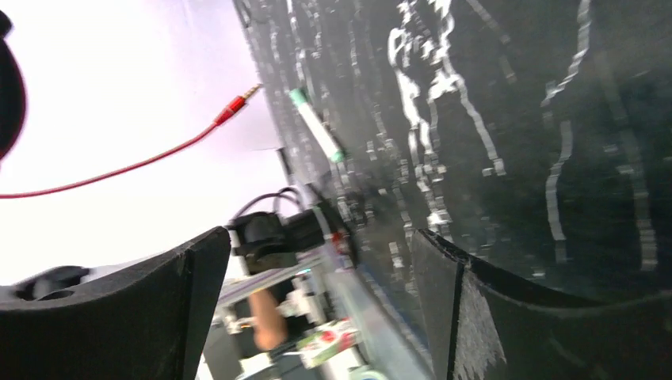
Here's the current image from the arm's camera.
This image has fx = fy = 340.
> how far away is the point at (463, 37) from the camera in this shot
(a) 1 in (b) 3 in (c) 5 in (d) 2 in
c
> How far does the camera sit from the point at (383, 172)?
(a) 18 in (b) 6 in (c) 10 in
c
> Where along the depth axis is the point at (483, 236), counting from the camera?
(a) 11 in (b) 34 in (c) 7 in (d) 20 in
c
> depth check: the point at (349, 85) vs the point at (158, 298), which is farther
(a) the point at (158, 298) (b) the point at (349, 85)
b
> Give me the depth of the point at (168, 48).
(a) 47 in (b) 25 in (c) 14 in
b
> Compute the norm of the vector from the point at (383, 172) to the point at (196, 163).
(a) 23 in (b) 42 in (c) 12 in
a
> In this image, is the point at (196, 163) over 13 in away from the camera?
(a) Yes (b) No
a
